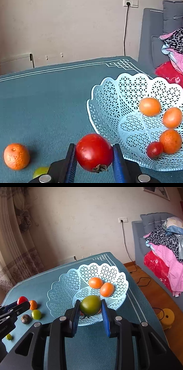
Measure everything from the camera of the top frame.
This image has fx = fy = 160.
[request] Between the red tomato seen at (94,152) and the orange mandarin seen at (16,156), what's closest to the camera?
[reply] red tomato
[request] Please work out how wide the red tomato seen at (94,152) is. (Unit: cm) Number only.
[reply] 2.8
